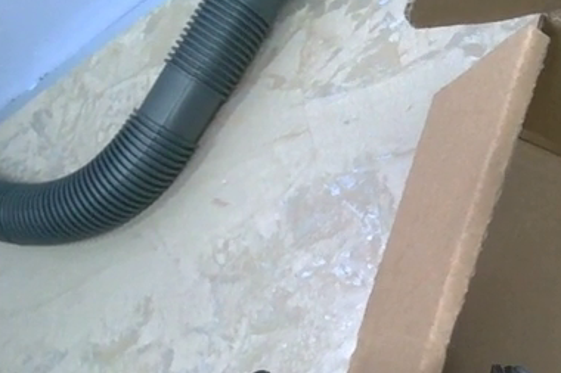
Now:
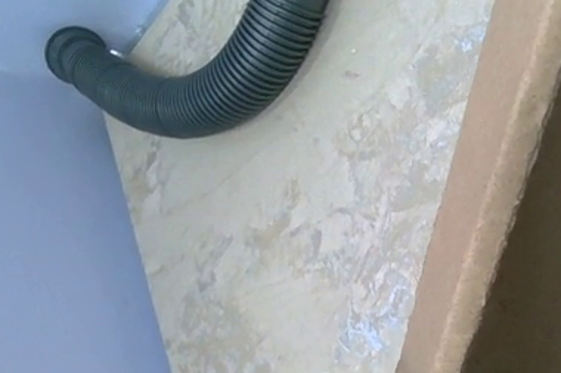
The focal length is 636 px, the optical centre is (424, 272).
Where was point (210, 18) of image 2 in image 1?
[70, 131]
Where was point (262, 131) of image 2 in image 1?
[116, 246]
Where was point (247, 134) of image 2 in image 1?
[98, 248]
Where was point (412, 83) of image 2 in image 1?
[281, 217]
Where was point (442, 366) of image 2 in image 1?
moved
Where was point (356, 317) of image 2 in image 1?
out of view
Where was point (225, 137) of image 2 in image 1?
[71, 248]
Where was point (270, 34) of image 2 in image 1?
[144, 157]
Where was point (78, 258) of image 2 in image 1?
out of view
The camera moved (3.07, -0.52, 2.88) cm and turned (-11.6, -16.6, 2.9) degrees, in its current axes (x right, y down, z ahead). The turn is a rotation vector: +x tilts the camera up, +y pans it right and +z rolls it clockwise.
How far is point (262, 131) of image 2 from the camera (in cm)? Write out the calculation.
Match in image 1: (116, 246)
Lens distortion: small
Without the rotation = (116, 246) rotated by (11.6, 16.6, -2.9) degrees = (312, 132)
Parallax in x = 312 - 262 = 50 px
Pixels from centre = 312 - 424 = -112 px
Depth = (focal length × move right - pixels from centre × move ahead) / parallax = (636 × 3.07 - (-112) × 2.88) / 50 = (1952.52 - (-322.56)) / 50 = 2275.08 / 50 = 45.5 cm
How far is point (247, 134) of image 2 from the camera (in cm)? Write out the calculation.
Match in image 1: (98, 248)
Lens distortion: small
Without the rotation = (98, 248) rotated by (11.6, 16.6, -2.9) degrees = (297, 135)
Parallax in x = 297 - 247 = 50 px
Pixels from centre = 297 - 424 = -127 px
Depth = (focal length × move right - pixels from centre × move ahead) / parallax = (636 × 3.07 - (-127) × 2.88) / 50 = (1952.52 - (-365.76)) / 50 = 2318.28 / 50 = 46.4 cm
